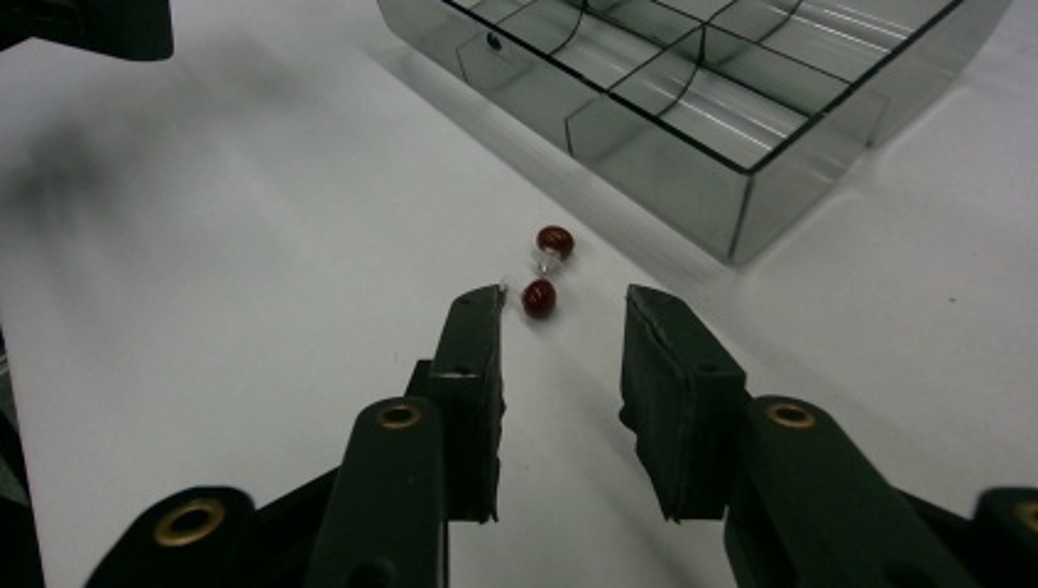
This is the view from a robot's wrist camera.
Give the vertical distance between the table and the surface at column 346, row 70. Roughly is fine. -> About 0 centimeters
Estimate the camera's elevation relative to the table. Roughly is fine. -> About 13 centimeters
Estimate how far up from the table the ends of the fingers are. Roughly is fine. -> About 3 centimeters
